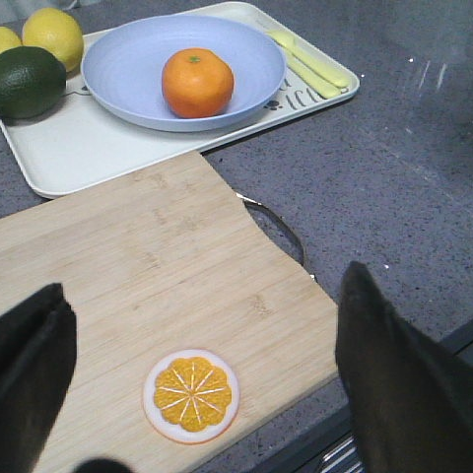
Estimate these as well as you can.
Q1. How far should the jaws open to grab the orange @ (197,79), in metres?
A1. 0.072 m

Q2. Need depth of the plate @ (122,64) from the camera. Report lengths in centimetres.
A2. 58.5 cm

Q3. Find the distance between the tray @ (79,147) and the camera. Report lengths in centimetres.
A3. 48.1 cm

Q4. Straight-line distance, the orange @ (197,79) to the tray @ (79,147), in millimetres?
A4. 135 mm

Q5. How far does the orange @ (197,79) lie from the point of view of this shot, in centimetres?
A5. 46.7 cm

